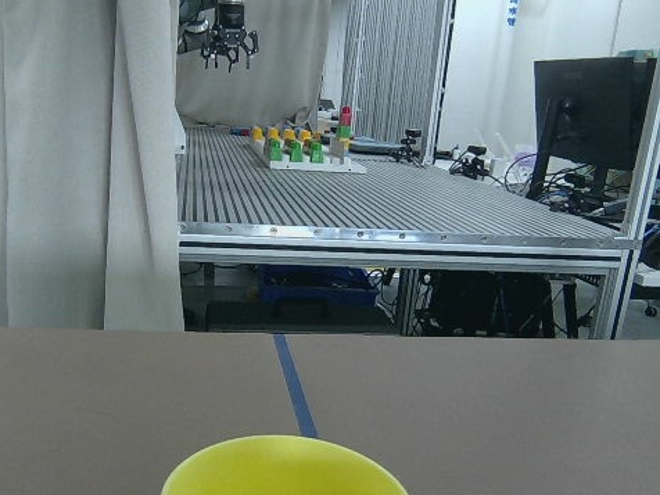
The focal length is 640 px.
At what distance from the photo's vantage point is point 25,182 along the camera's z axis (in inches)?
37.83

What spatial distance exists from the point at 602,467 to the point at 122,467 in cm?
28.9

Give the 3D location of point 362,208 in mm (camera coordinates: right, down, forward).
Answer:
(68, -82, 1372)

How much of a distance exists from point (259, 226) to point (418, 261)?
29.9 centimetres

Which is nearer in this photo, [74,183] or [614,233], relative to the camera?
[74,183]

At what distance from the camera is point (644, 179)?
1.26 m

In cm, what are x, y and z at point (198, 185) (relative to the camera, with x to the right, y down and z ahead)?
(-30.6, -14.6, 149.5)

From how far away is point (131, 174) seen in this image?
3.283 ft

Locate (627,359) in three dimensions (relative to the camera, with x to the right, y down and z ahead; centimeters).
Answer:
(26.3, 10.0, 58.8)

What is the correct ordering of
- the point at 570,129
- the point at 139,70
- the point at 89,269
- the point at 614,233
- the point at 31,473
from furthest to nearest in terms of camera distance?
the point at 570,129 → the point at 614,233 → the point at 89,269 → the point at 139,70 → the point at 31,473

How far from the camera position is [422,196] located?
5.307ft

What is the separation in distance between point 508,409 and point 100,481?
285mm

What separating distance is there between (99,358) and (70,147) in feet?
2.01

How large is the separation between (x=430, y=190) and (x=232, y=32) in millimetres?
705

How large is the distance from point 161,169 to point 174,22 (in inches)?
9.23

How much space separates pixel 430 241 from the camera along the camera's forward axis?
47.06 inches

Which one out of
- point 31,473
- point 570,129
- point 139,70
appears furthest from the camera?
point 570,129

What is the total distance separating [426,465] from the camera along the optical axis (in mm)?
387

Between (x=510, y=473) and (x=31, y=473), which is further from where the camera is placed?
(x=510, y=473)

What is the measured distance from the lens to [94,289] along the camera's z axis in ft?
3.48

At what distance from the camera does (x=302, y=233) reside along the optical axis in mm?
1144

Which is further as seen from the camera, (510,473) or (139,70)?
(139,70)

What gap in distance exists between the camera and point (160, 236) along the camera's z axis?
1002 millimetres
